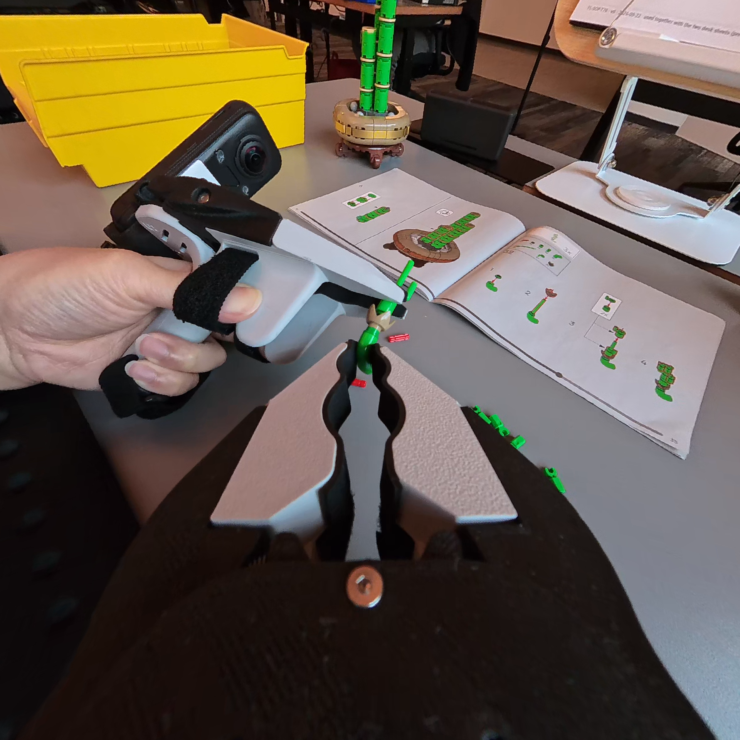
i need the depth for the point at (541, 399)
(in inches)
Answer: 8.3
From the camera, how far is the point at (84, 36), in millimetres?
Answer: 380
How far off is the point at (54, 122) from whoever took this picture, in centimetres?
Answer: 28.0
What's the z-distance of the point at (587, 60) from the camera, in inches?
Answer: 12.3
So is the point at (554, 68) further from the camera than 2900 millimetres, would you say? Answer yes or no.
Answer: Yes.
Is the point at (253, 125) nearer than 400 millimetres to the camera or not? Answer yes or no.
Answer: Yes.
